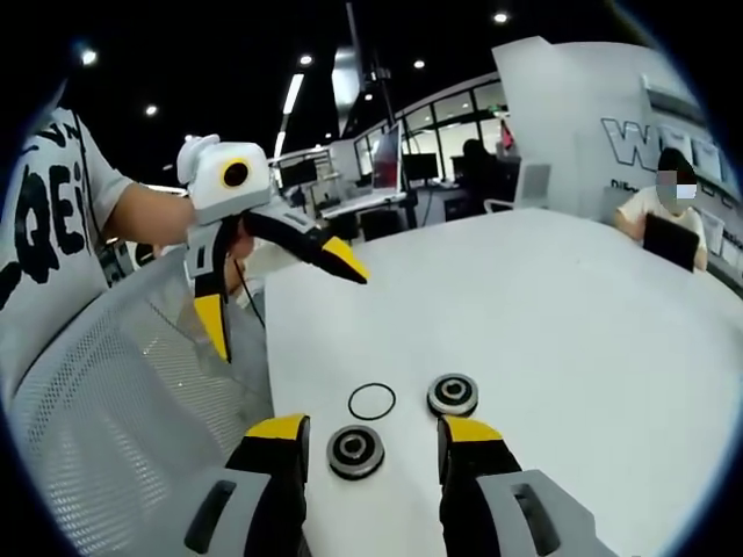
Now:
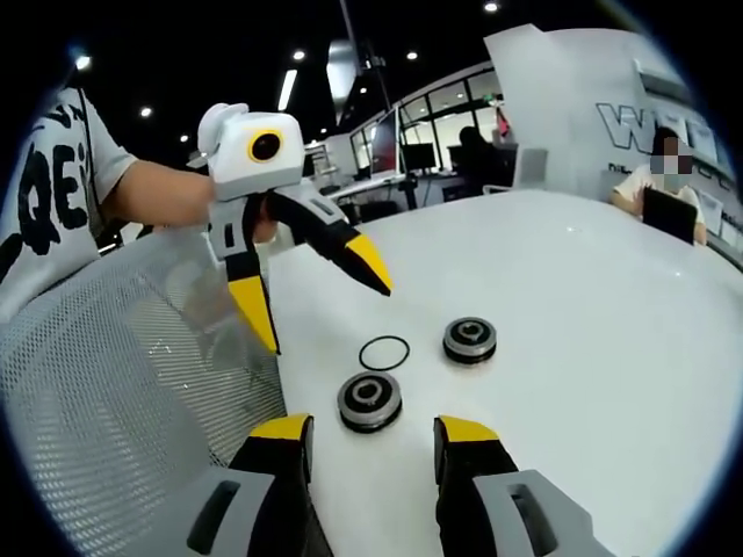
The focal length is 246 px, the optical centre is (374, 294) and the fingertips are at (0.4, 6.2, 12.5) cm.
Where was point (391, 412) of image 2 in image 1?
[374, 464]
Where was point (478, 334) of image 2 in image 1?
[461, 394]
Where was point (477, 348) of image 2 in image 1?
[459, 408]
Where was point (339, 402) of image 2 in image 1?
[328, 452]
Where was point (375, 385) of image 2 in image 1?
[360, 440]
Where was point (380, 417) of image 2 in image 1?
[364, 469]
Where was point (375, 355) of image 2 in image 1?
[363, 403]
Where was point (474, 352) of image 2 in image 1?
[456, 411]
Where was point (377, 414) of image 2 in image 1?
[362, 467]
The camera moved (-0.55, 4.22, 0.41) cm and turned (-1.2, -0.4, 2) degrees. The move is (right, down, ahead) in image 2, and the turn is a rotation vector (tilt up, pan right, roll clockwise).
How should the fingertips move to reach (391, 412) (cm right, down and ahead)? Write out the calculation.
In image 1: (374, 464)
Lens distortion: too large to triangulate
Depth ≈ 13.6 cm
Right of the camera ≈ 1.1 cm
Down from the camera ≈ 7.1 cm
From the fingertips = (right, down, depth) - fingertips = (1.1, 7.1, 13.6) - (0.4, 6.2, 12.5) = (0.7, 0.9, 1.1) cm
Would the fingertips close on that exact spot? maybe
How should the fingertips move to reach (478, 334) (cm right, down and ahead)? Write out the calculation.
In image 1: (461, 394)
Lens distortion: too large to triangulate
Depth ≈ 17.0 cm
Right of the camera ≈ 7.8 cm
Down from the camera ≈ 3.0 cm
From the fingertips = (right, down, depth) - fingertips = (7.8, 3.0, 17.0) - (0.4, 6.2, 12.5) = (7.4, -3.2, 4.5) cm
Would the fingertips close on that exact spot? no
